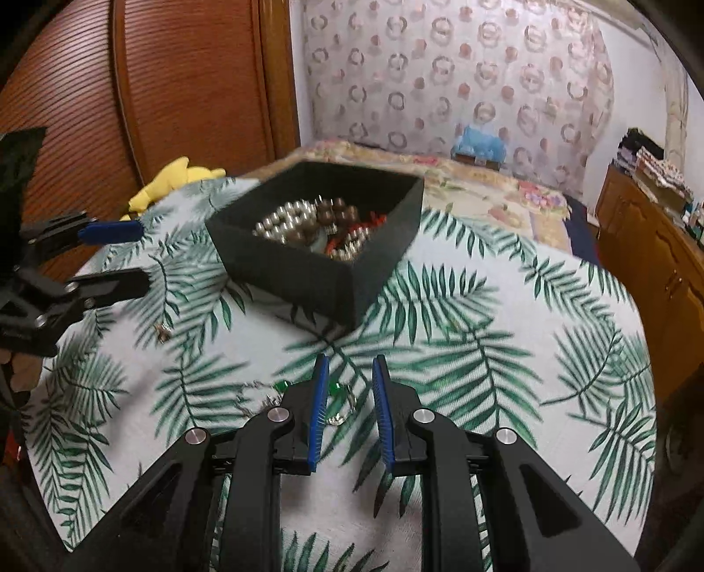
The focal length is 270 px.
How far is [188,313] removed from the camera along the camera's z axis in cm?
19.1

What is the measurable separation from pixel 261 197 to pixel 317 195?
0.061 meters

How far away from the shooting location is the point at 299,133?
82.41 inches

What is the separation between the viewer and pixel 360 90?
1627mm

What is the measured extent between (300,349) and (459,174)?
1188 mm

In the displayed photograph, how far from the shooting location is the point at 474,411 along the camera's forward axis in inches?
5.12

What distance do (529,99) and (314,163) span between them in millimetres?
1898

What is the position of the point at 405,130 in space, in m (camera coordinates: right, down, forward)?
(0.409, -1.241, 1.723)

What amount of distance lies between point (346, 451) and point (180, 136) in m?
1.157

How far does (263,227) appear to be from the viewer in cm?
21.3

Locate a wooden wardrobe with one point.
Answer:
[185,79]

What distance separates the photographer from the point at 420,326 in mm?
173

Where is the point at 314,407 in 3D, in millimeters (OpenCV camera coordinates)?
(-12, 36, 84)

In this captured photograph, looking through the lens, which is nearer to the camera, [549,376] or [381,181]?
[549,376]

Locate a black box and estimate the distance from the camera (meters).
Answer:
[308,282], 0.161 meters

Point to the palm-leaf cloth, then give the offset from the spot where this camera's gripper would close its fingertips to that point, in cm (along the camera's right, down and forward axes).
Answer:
(506, 352), offset (10.0, 0.0, 2.4)

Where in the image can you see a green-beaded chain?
(282, 387)

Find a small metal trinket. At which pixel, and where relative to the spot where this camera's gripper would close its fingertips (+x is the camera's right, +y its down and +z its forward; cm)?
(164, 335), offset (-14.8, -0.6, 4.7)

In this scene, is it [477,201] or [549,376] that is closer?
[549,376]

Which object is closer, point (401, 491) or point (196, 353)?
point (401, 491)

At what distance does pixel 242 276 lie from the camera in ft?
0.672

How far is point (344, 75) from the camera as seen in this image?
1572mm
